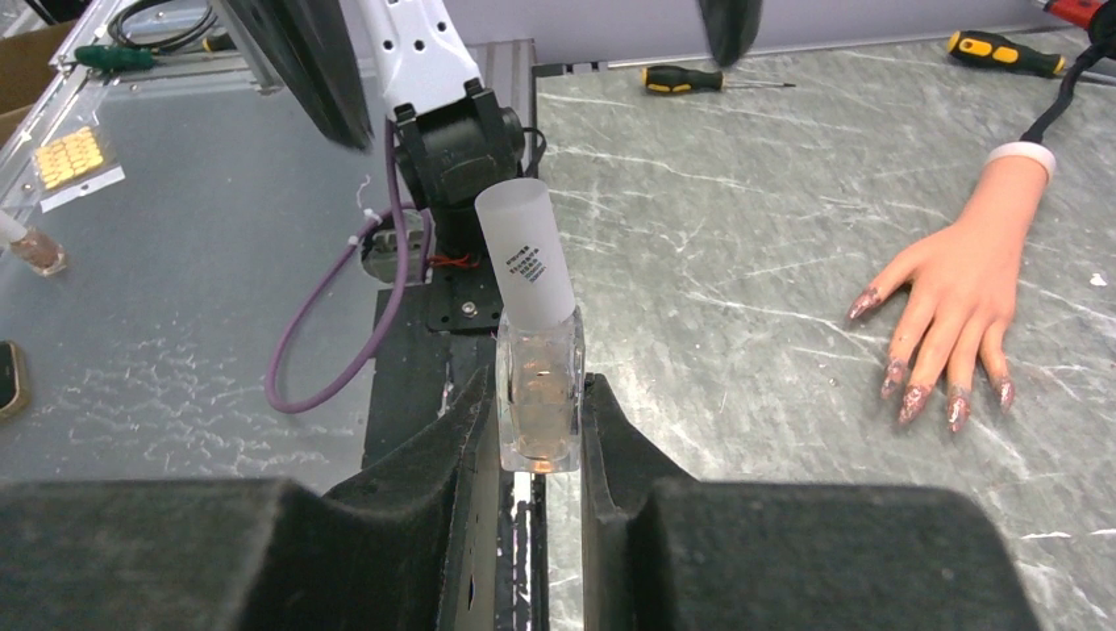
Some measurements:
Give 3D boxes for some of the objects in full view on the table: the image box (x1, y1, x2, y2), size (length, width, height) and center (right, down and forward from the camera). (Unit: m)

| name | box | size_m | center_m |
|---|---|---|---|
| silicone practice hand | [849, 155, 1053, 431] | [0.239, 0.113, 0.042] | [0.290, -0.028, 0.418] |

